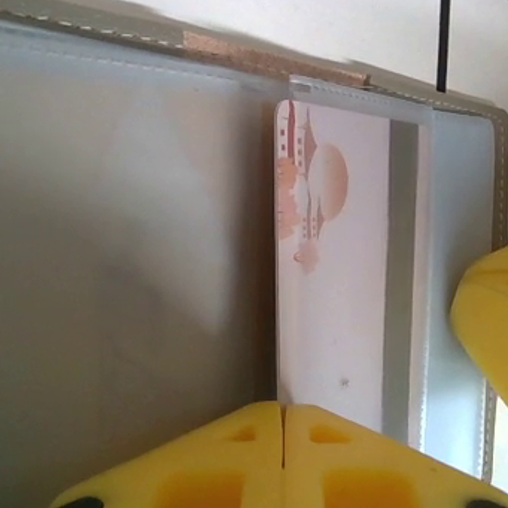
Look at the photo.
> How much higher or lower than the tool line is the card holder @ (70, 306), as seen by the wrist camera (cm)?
up: 2.2
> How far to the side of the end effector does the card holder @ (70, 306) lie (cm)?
left: 3.2
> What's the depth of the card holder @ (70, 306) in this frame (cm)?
8.7
